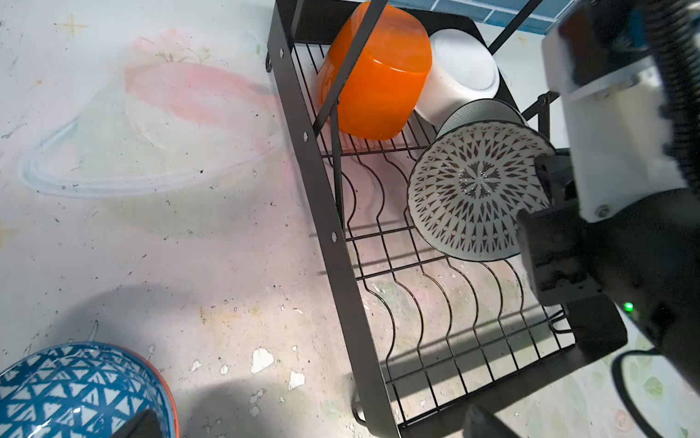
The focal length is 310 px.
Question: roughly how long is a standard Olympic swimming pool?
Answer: 50 metres

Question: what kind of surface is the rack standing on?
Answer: It's on a pale, worn surface with faded coloured patches and chipped spots.

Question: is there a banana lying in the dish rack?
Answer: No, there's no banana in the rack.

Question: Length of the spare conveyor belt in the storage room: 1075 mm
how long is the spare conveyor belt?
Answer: The spare conveyor belt is 1075 mm long.

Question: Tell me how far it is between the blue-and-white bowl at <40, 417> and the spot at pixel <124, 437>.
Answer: about 18.3 cm

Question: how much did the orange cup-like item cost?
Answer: Can't tell from a photo.

